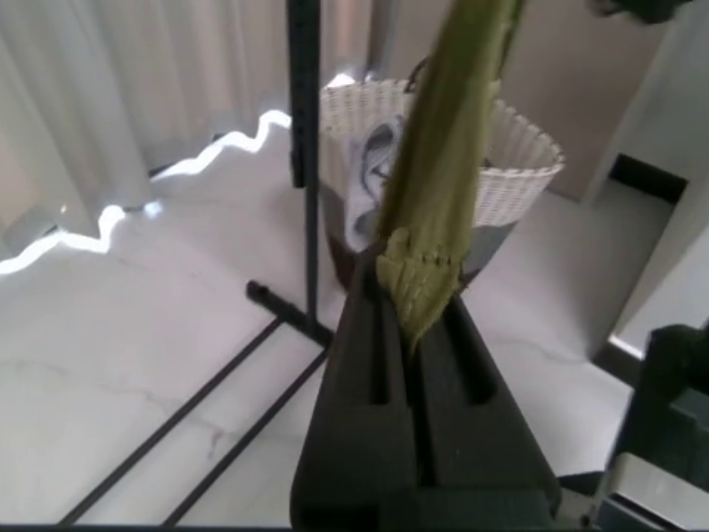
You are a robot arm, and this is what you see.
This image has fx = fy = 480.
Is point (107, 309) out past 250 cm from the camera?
nope
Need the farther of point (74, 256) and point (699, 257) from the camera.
point (74, 256)
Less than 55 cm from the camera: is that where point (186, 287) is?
nope
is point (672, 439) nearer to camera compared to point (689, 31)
yep
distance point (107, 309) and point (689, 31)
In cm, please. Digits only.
160.9
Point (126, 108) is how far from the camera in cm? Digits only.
117.8
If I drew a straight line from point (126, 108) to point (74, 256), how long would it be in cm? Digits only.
40.2
